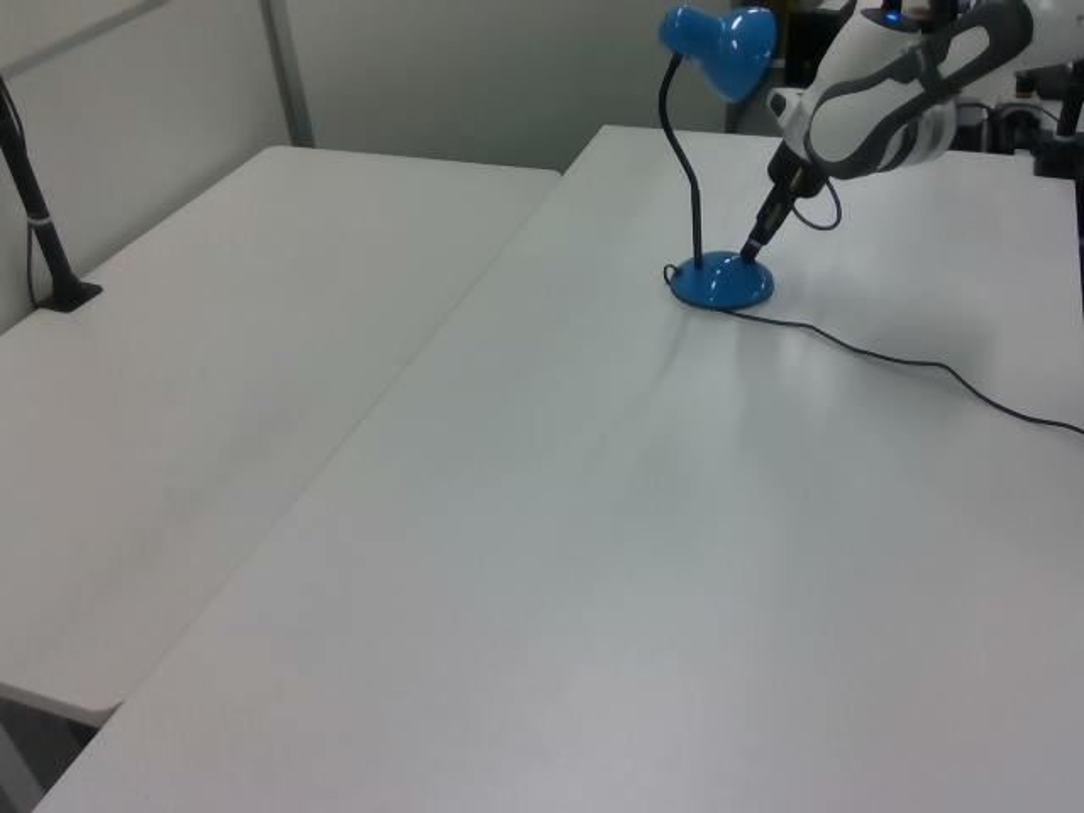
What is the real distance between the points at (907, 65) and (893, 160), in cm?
11.4
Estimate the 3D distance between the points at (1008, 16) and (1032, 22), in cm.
2.2
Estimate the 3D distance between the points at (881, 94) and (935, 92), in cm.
5.6
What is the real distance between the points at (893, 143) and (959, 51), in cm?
11.9
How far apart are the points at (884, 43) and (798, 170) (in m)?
0.185
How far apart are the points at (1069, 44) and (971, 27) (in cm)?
8.8
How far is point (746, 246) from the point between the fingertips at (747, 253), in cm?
1.7
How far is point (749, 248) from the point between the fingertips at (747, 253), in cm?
2.3
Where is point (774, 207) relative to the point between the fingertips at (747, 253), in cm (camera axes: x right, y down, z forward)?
1.4, -4.3, -10.3
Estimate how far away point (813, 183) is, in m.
1.278
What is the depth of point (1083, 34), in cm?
94.9
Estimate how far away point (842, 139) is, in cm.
108.7
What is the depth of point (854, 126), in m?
1.076
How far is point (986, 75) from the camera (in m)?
0.994
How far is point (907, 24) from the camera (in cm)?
114.0
